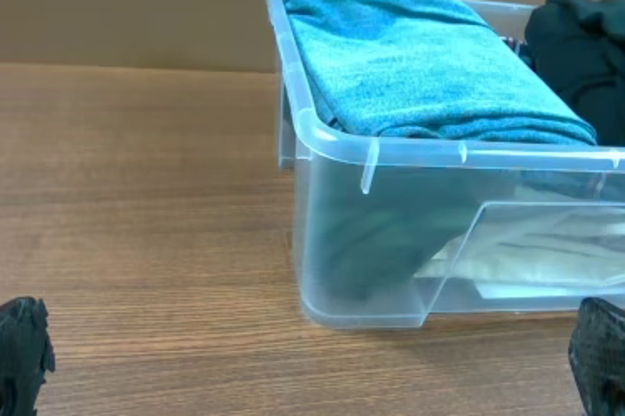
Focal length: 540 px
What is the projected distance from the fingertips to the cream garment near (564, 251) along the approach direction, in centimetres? 18.3
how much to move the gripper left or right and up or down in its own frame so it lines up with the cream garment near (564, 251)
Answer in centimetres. right 14.6 / down 12.8
